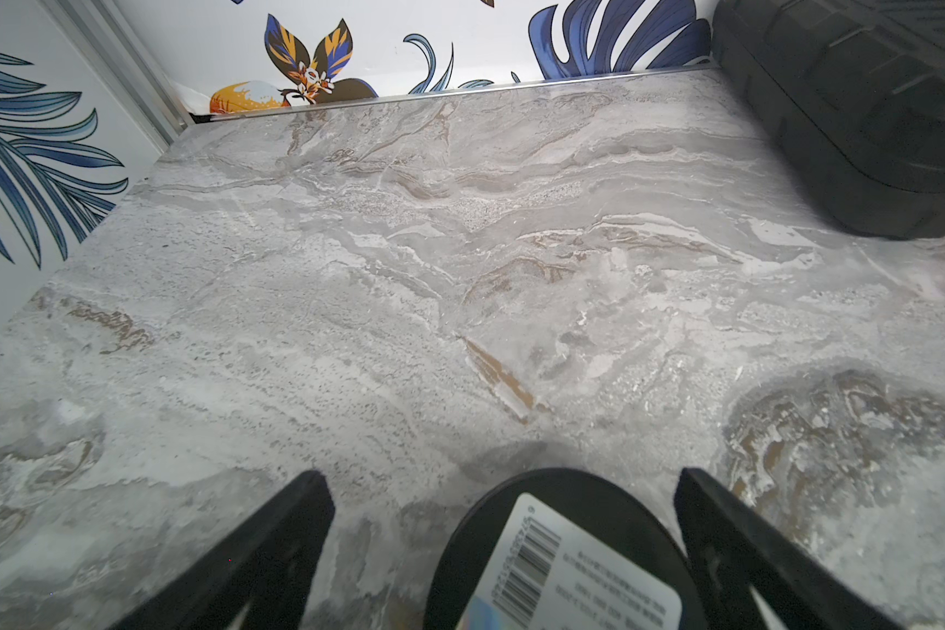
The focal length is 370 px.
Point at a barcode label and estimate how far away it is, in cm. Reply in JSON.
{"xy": [517, 599], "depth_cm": 10.8}
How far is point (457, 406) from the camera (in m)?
0.168
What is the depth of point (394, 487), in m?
0.149
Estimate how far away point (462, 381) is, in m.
0.175
